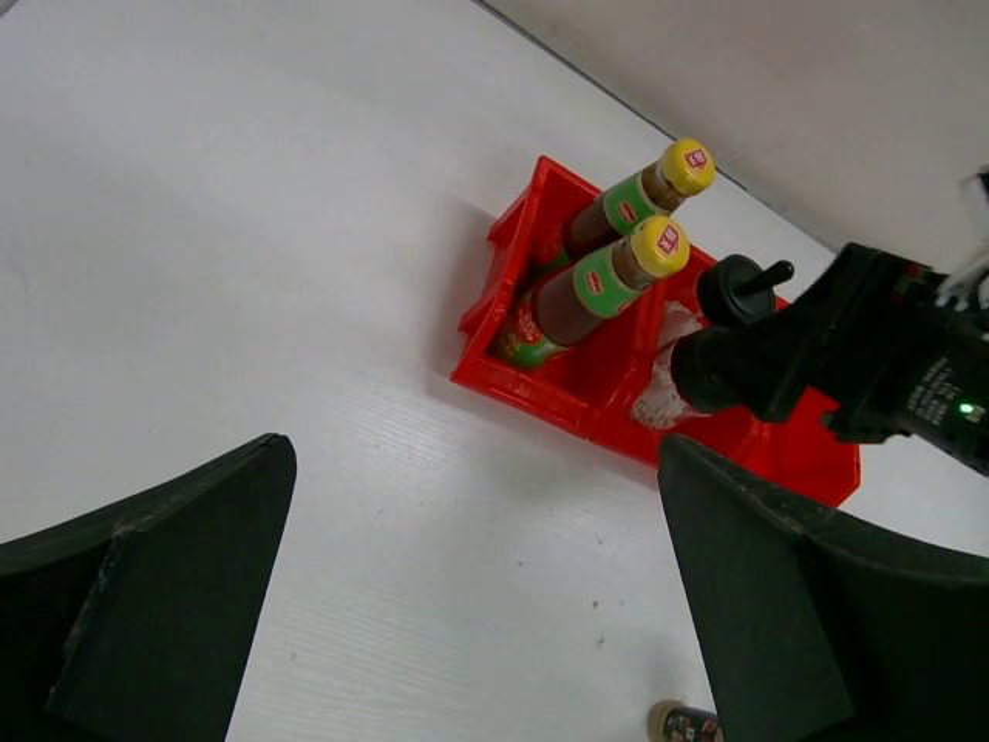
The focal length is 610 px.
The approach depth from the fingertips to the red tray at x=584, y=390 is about 21.1 cm.
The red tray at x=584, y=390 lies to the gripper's right.
